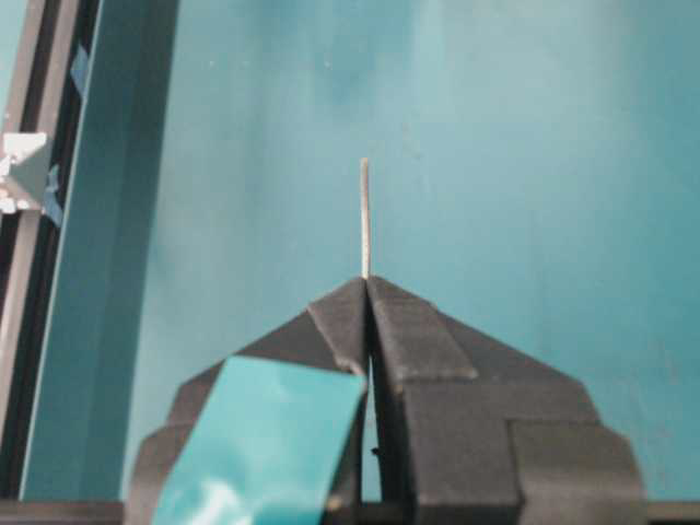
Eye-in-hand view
How far do you reckon the spot at pixel x=291, y=71 is from the white block located at x=22, y=174? No need to be exact. Answer in a sentence. -> It's about 13 cm.
In three-dimensional space, how far apart are the spot at pixel x=629, y=93 and the spot at pixel x=490, y=465? No need to be exact. Tell me briefly. -> Around 28 cm.
How far into the scene is the white block located at x=22, y=174, counting from the camera? No need to be exact. Tell me briefly. -> 23 cm from the camera.
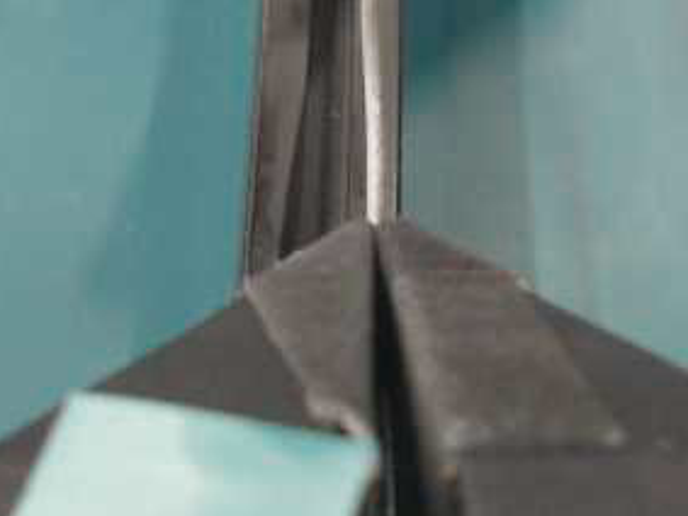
How far do you reckon the spot at pixel x=181, y=254 is from the spot at pixel x=608, y=30? No need to be exact. Answer in a sentence. -> It's about 9 cm.
In three-dimensional space, how far apart are the spot at pixel x=647, y=251 and the spot at pixel x=324, y=23? No need to be exact. Tell me briefly. -> Around 7 cm.
How far into the scene is the spot at pixel x=608, y=30, counting from the camera? No need to be exact. Tell me briefly. -> 28 cm from the camera.
